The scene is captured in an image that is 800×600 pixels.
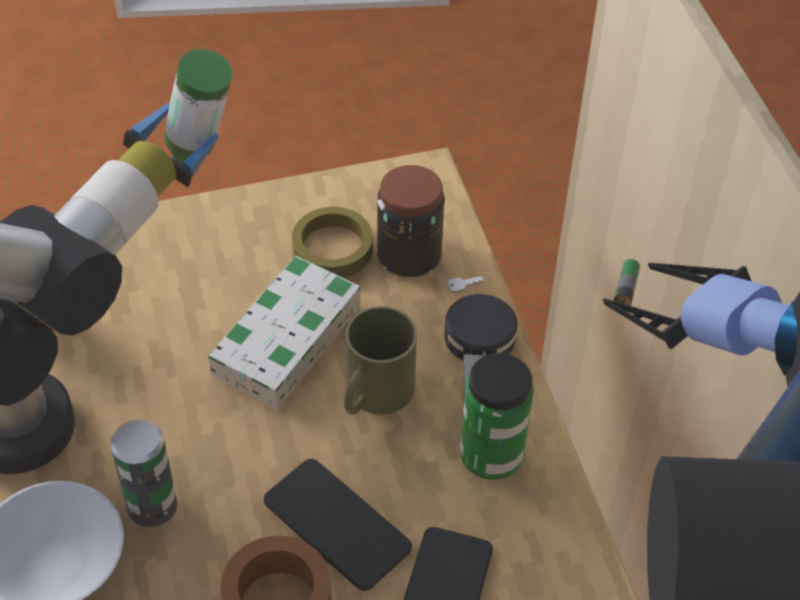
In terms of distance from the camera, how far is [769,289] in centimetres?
125.1

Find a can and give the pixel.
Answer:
(480, 326)

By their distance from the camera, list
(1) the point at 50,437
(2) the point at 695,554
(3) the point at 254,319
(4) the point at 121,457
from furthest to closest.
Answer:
(3) the point at 254,319, (1) the point at 50,437, (4) the point at 121,457, (2) the point at 695,554

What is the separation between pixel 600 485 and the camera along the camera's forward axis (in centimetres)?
214.1

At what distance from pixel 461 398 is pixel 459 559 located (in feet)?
0.69

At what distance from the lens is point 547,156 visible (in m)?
2.86

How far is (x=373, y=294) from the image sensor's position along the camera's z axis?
169.4 centimetres

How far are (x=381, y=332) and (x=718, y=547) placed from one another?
2.723ft

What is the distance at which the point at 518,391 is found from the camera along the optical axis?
4.677ft

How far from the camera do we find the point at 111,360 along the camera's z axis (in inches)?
63.99

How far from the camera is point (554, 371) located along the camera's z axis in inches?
89.08

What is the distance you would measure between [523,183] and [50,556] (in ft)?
5.15

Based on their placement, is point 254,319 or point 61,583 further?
point 254,319

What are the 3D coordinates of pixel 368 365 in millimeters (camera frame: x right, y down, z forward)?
(-34, 71, 1515)

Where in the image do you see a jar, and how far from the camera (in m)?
(410, 220), 1.628 m

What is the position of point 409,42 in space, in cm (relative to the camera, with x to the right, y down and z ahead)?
(2.1, -56.7, 307.9)

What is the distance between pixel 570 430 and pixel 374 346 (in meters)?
0.72

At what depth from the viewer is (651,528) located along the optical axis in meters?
0.88

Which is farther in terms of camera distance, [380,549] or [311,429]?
[311,429]
